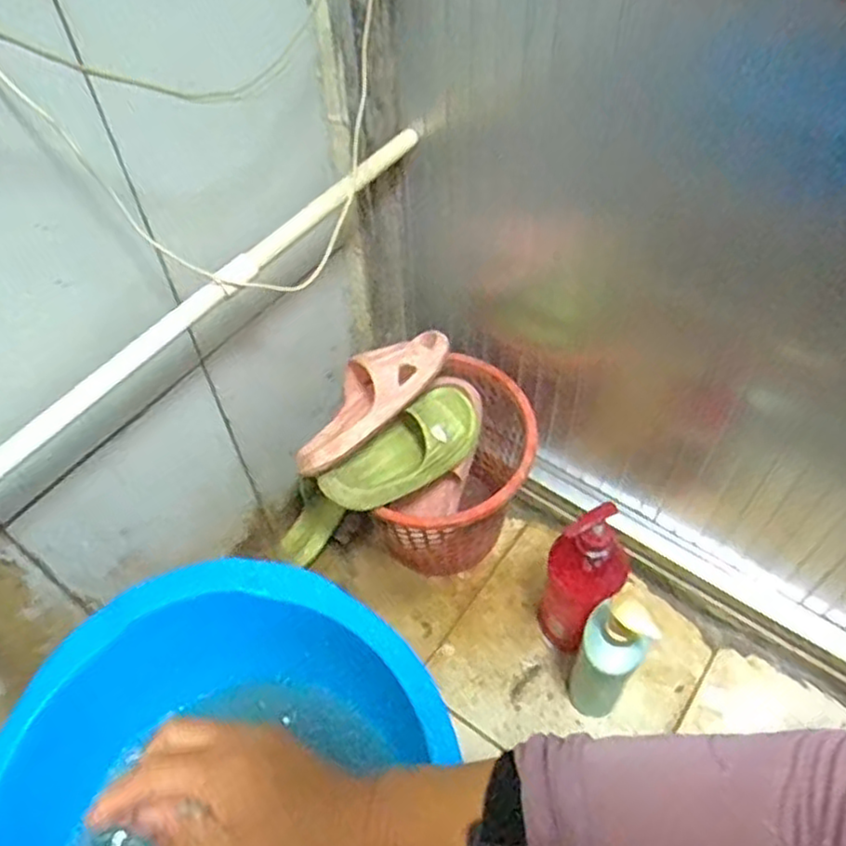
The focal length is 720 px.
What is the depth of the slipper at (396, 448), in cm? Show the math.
Edge pixels: (329, 500), (467, 390)
Real size across the line of sight ≈ 20.9 cm
Size in the image = √((467 - 329)² + (500 - 390)²) = 176 px
Distance = focal length × real size / size in the image = 720 × 20.9 / 176 = 85.5 cm
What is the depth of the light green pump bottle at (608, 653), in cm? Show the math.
Edge pixels: (641, 601), (573, 706)
Real size across the line of sight ≈ 13.8 cm
Size in the image = √((641 - 573)² + (706 - 601)²) = 125 px
Distance = focal length × real size / size in the image = 720 × 13.8 / 125 = 79.5 cm
